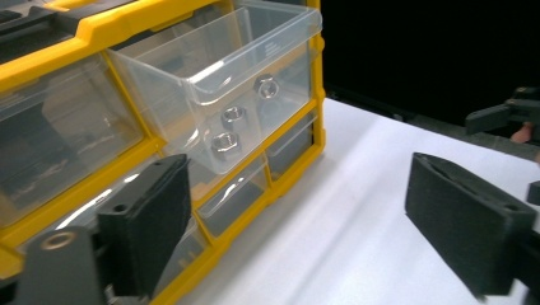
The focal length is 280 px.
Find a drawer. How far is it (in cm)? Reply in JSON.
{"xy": [218, 83], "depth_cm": 14.9}
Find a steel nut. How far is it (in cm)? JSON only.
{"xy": [226, 141], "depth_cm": 19.1}
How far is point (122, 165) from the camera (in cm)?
22.8
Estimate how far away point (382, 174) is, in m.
0.449
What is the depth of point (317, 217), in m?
0.408
